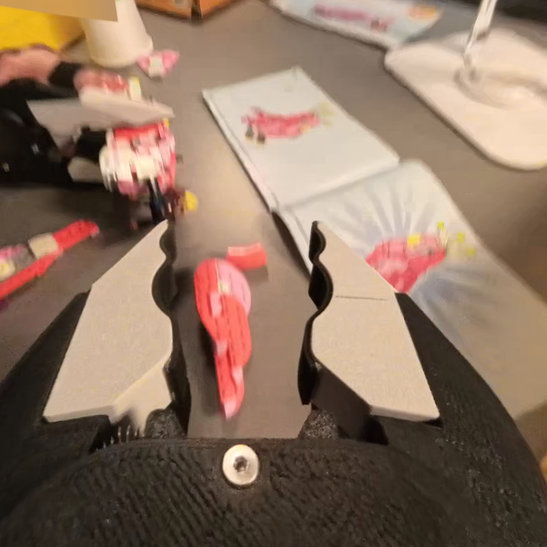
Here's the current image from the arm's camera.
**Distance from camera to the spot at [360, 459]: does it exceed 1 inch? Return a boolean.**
True

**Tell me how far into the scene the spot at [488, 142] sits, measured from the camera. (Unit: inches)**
11.5 inches.

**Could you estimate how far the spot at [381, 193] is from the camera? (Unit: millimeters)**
246 millimeters.

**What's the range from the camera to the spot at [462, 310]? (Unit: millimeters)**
216 millimeters.

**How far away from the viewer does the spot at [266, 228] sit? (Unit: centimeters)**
24.9 centimeters.

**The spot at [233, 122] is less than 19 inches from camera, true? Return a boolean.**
True

